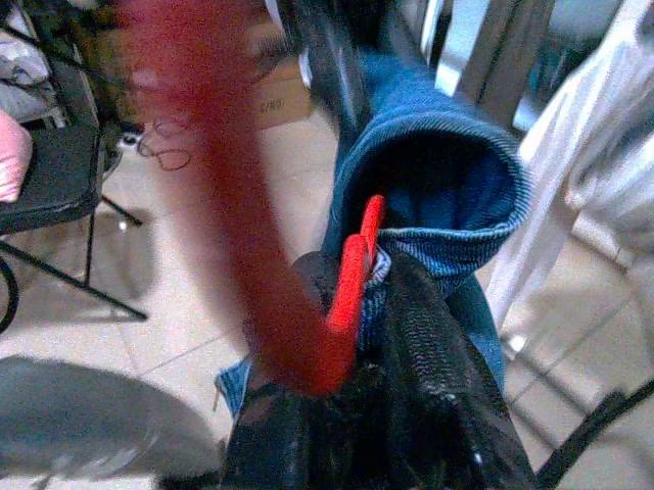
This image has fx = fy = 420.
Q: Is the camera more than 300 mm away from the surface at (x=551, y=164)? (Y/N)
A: Y
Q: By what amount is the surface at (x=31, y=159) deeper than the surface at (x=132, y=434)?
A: 564 mm
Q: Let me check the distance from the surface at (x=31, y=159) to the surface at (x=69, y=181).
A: 137 mm
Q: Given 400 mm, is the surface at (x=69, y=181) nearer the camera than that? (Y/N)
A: N
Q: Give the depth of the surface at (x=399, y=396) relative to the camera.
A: 61 mm
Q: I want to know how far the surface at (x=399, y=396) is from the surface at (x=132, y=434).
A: 380 mm
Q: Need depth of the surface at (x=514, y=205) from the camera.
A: 86 mm
